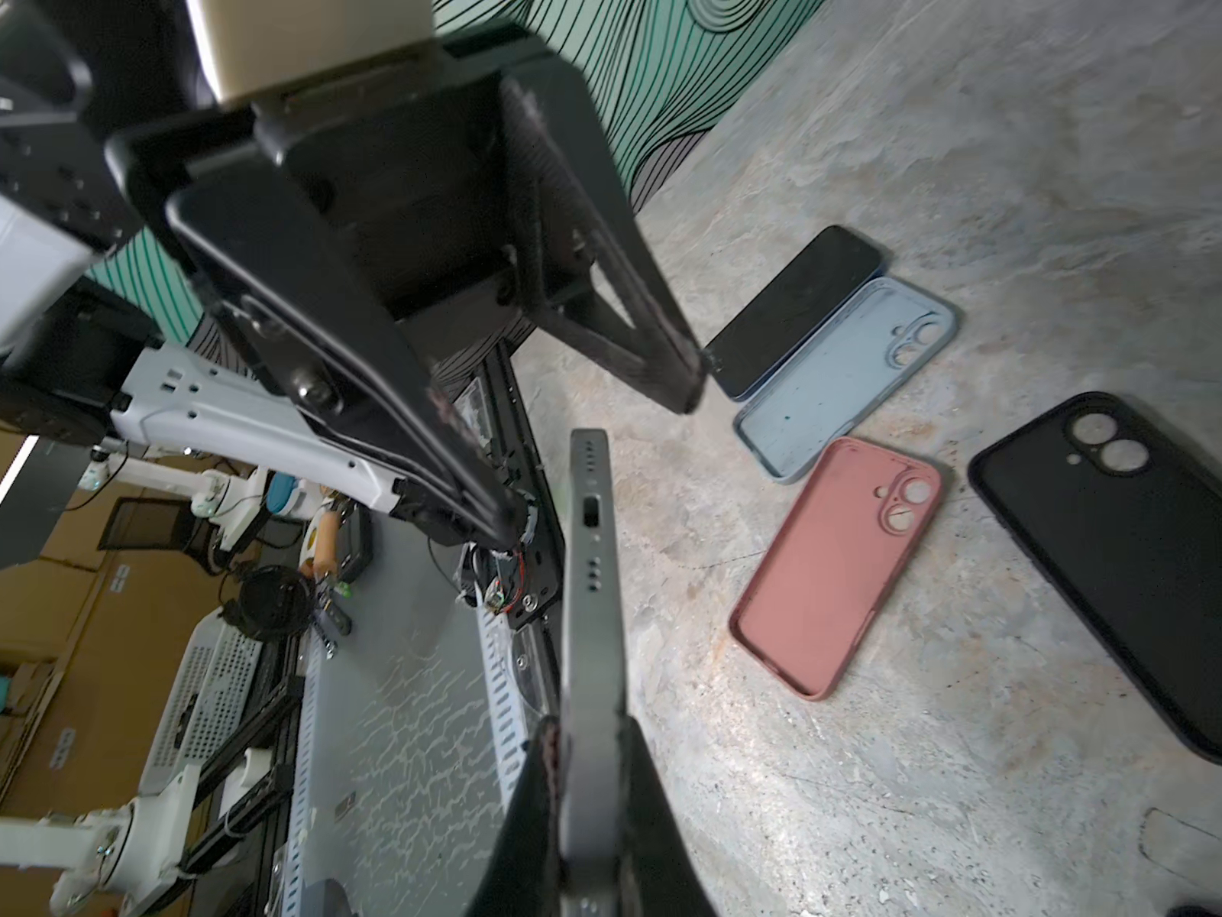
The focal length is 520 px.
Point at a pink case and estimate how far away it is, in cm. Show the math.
Location: (848, 536)
Edge pixels: (771, 671), (894, 452)
Span in the image = sqrt((894 - 771)^2 + (671 - 452)^2) = 251 px
True span: about 15.1 cm
Depth = focal length * true span / span in the image = 520 * 15.1 / 251 = 31.3 cm
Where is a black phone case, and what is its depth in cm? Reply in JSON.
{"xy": [1173, 568], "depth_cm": 22.9}
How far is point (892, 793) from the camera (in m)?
0.26
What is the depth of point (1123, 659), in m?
0.23
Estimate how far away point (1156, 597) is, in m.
0.23
